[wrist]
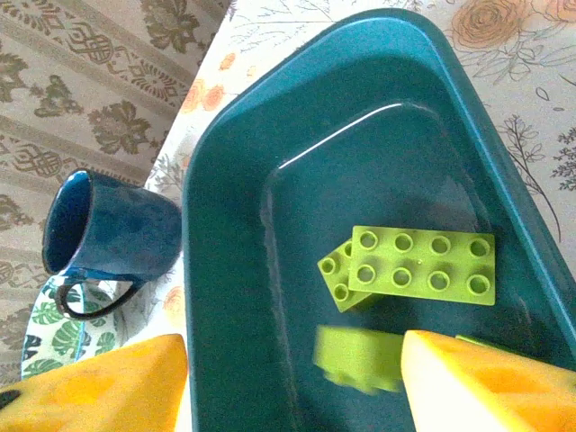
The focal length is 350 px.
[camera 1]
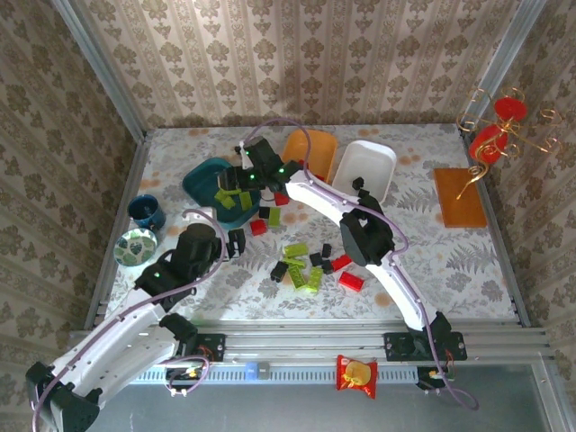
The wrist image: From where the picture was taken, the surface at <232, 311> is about 0.205 m away.
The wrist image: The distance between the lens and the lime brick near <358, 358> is 0.154 m.
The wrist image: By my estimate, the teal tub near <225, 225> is 0.226 m from the camera.
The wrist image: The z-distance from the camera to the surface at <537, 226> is 0.103 m.
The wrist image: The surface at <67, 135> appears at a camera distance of 0.393 m.
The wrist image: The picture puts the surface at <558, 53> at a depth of 0.170 m.
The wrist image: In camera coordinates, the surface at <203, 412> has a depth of 0.168 m.
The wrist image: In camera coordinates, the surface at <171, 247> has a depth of 0.313 m.
